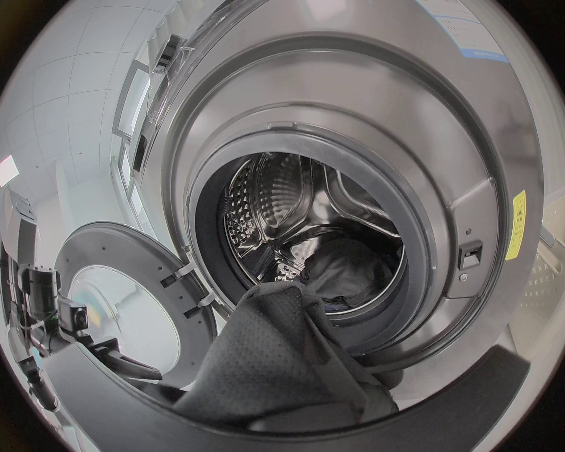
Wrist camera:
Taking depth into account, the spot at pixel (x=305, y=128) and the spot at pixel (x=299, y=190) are 0.326 meters apart.
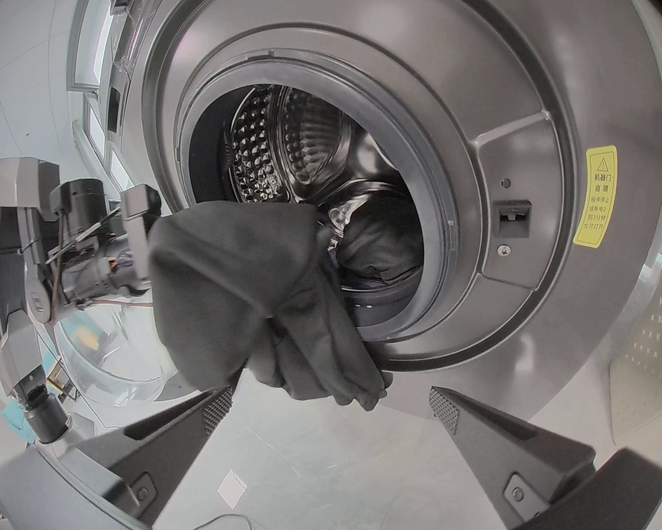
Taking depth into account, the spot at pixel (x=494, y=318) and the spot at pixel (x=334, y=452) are 0.490 meters apart.
